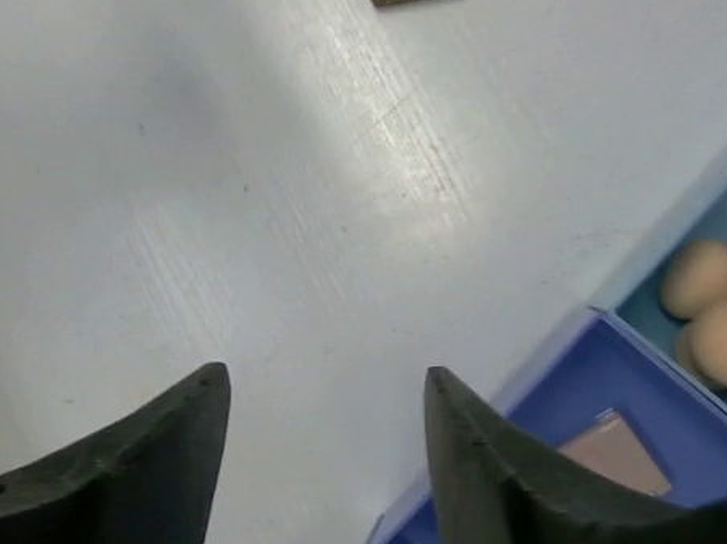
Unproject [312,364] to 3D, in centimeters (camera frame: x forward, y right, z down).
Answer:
(36.5, -3.0, 5.3)

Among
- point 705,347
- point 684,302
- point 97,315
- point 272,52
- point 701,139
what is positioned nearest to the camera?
point 705,347

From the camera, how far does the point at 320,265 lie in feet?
1.192

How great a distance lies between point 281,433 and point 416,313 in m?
0.106

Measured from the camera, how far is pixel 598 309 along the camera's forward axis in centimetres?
27.2

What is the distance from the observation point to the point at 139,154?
1.267 feet

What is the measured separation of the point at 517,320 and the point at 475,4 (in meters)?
0.171

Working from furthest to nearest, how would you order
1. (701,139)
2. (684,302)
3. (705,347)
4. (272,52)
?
(272,52) → (701,139) → (684,302) → (705,347)

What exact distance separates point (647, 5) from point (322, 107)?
17.6 cm

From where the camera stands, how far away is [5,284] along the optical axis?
1.334 feet

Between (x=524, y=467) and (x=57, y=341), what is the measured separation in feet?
1.254

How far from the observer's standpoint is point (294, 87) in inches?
14.42

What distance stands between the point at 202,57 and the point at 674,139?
0.265 metres

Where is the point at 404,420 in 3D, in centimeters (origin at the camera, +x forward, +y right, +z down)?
(35.4, 2.3, 8.4)

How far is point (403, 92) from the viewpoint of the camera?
354 millimetres

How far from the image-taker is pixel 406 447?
354mm

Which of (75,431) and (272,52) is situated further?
(75,431)

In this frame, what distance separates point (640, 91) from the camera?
329mm

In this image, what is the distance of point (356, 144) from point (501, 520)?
0.982 feet

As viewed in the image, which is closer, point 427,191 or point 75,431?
point 427,191

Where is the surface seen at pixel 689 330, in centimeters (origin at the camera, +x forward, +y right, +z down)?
(28.1, 14.4, 2.6)

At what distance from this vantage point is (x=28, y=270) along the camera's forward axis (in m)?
0.403

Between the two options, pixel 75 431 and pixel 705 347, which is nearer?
pixel 705 347
